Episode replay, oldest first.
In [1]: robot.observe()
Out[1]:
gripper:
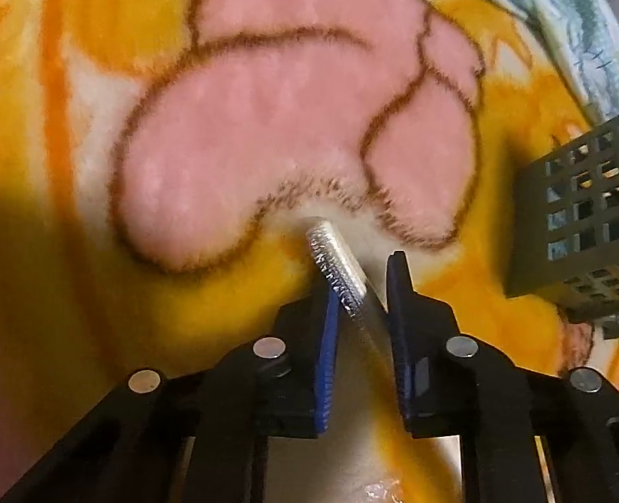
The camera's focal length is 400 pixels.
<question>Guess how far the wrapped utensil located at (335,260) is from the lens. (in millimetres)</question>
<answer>117 millimetres</answer>
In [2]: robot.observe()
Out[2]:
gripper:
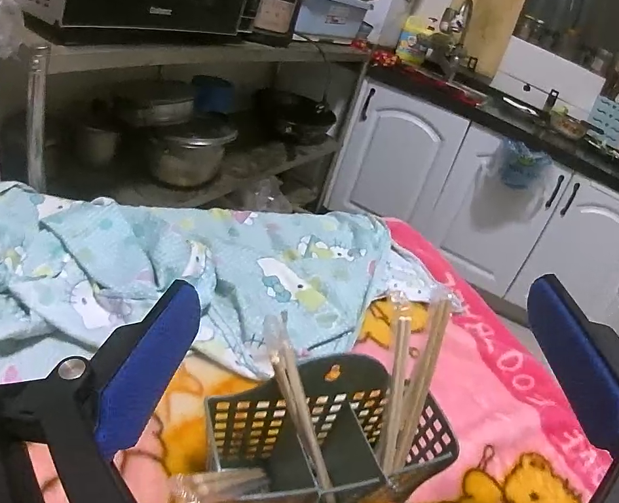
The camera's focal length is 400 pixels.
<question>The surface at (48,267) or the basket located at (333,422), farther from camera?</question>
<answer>the surface at (48,267)</answer>
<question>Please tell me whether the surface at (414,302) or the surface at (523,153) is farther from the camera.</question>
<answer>the surface at (523,153)</answer>
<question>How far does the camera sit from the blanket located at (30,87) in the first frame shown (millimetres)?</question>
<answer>90 millimetres</answer>
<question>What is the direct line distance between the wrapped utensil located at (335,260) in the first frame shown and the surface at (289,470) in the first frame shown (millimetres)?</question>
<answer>66 millimetres</answer>
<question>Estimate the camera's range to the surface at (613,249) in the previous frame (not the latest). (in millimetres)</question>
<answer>118 millimetres</answer>
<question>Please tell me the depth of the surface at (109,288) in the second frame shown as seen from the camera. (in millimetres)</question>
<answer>399 millimetres</answer>
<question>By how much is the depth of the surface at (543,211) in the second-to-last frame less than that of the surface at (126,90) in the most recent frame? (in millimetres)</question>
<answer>707 millimetres</answer>
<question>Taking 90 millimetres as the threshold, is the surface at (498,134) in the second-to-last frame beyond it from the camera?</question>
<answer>yes</answer>
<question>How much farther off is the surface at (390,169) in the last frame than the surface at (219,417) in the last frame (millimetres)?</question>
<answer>1208 millimetres</answer>
